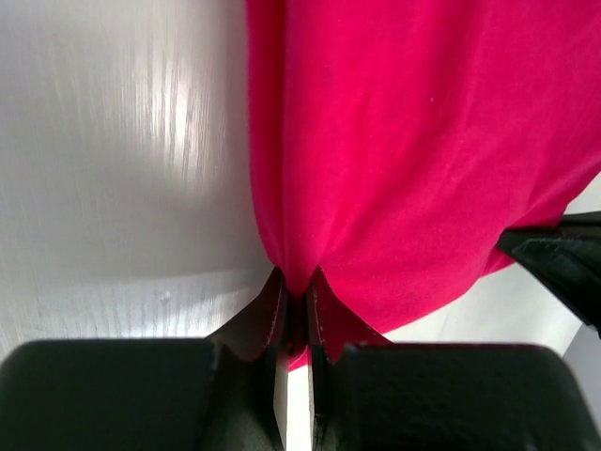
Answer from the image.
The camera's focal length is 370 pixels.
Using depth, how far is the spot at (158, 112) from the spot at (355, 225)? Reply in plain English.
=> Approximately 79 millimeters.
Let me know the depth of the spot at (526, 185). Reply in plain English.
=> Close to 190 millimeters.
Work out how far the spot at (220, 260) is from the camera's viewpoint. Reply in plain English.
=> I'd estimate 134 millimeters.
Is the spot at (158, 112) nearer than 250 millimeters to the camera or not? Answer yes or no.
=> yes
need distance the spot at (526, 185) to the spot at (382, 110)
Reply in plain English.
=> roughly 110 millimeters
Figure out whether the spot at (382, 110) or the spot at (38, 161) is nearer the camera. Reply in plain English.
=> It looks like the spot at (38, 161) is nearer.
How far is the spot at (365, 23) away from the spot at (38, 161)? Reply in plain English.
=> About 97 millimeters, straight-line.
